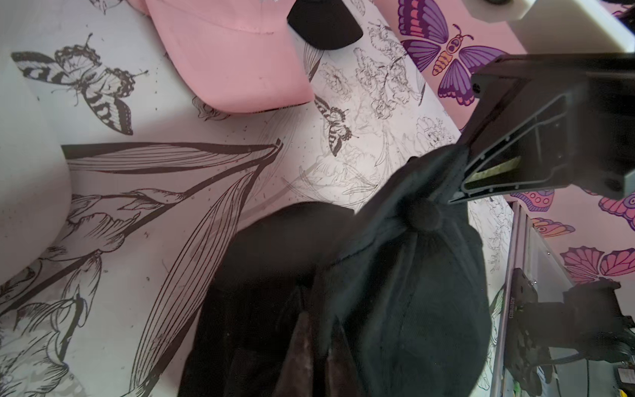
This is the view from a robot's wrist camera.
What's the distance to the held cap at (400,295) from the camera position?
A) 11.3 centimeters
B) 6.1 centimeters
A) 11.3 centimeters
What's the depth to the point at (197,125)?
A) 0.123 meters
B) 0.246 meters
B) 0.246 meters
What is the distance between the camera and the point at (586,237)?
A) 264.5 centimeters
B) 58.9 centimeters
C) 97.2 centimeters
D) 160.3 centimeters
B) 58.9 centimeters
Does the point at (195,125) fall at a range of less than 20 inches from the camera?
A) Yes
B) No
A) Yes
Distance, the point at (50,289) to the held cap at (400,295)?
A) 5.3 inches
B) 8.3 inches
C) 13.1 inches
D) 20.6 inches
B) 8.3 inches
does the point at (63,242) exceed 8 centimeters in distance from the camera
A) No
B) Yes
B) Yes
